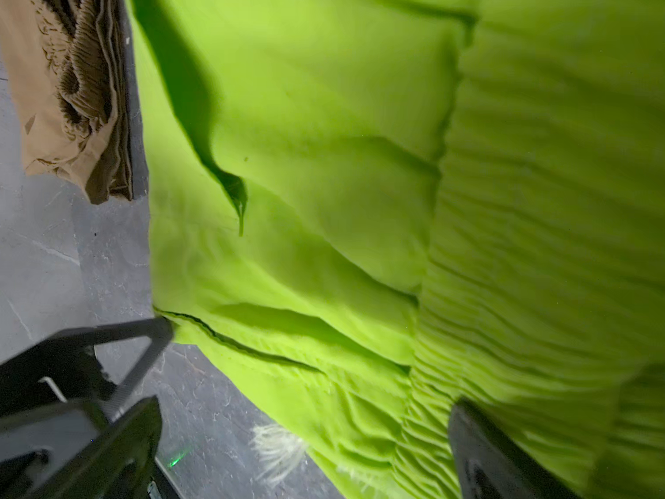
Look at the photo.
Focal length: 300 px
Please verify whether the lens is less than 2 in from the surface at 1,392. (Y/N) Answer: N.
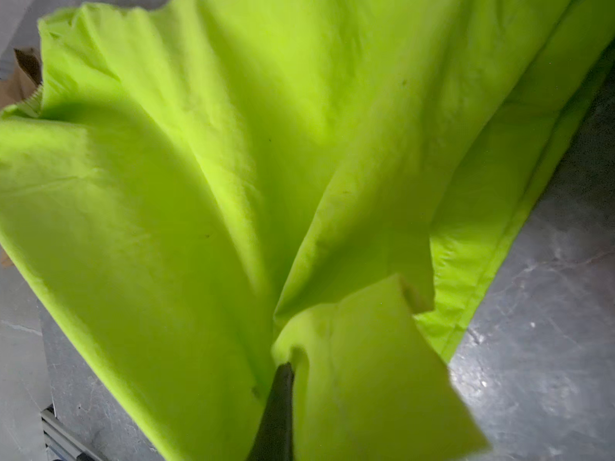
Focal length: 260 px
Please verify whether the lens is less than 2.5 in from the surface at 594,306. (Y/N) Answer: N.
